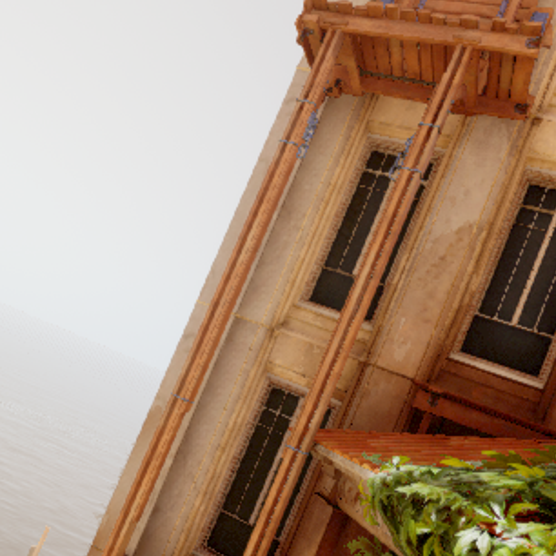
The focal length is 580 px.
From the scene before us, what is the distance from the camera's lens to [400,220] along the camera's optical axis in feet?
21.7

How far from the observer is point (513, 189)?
26.7ft

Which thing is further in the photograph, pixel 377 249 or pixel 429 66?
pixel 429 66

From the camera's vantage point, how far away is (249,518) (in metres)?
7.84

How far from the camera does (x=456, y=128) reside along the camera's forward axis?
8.62 m

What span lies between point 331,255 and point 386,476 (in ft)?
16.5

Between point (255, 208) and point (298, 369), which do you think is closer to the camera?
point (255, 208)

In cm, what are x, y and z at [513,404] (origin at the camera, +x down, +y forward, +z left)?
(161, 728, -291)

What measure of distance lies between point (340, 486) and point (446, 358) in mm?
2446

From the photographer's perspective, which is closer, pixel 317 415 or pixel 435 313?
pixel 317 415

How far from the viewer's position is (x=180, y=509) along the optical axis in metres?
7.70

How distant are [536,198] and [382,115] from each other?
8.10ft

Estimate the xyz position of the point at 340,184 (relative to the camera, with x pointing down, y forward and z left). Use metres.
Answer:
(-1.29, 8.85, -0.88)

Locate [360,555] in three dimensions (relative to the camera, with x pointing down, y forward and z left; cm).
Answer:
(268, 534, -79)

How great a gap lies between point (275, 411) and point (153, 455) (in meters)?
2.19

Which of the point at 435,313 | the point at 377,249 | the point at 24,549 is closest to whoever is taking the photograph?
the point at 377,249

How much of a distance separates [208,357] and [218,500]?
8.29ft

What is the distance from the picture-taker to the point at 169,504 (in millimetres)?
7764

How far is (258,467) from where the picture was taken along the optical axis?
8052mm

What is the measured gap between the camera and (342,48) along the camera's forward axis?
801 centimetres

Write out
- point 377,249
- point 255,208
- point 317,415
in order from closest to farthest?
point 317,415, point 377,249, point 255,208

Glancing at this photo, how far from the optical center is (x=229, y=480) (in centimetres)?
804

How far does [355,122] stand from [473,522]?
6.93 meters
